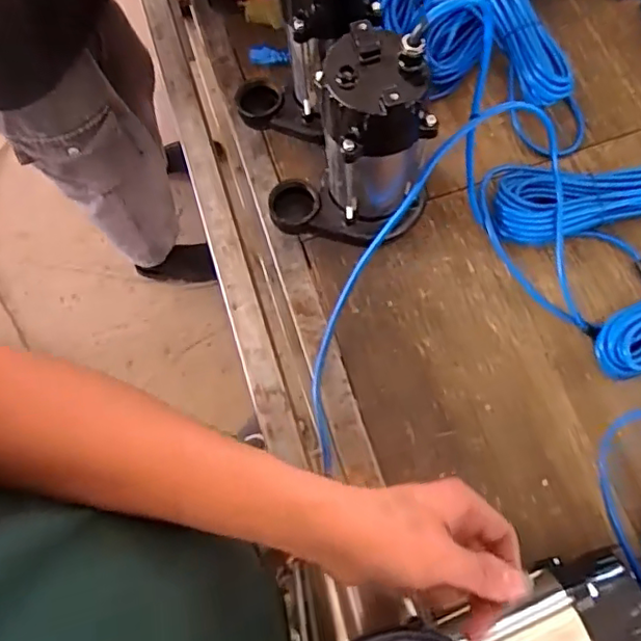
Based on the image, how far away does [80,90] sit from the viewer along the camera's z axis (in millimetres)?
851

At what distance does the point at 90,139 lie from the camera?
0.905 m

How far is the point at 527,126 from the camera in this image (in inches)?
29.34

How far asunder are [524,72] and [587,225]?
0.215 meters

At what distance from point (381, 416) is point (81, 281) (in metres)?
1.199

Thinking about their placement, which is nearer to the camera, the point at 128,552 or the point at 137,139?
the point at 128,552

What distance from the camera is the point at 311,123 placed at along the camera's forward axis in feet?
2.143

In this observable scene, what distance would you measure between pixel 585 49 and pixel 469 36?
182mm

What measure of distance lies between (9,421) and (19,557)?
7.1cm

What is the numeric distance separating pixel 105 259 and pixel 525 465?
128.5 centimetres

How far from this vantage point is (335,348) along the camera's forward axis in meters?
0.659

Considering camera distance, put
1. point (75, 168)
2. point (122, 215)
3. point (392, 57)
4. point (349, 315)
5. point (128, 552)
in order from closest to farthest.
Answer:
point (128, 552) < point (392, 57) < point (349, 315) < point (75, 168) < point (122, 215)

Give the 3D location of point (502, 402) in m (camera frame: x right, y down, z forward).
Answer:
(0.198, 0.082, 0.635)

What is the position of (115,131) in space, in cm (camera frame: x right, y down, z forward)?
(-33.3, -31.9, 95.4)

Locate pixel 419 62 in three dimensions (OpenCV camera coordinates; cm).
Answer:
(7.9, -20.7, 42.7)

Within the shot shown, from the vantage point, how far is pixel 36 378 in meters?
0.379

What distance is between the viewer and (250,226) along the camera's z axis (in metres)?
1.451

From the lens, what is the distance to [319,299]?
67.7 centimetres

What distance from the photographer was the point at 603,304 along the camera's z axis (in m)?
0.657

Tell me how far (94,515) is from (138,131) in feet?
2.614

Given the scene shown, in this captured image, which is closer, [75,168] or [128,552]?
[128,552]

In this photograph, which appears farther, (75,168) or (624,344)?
(75,168)

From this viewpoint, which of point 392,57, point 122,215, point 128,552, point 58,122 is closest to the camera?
point 128,552
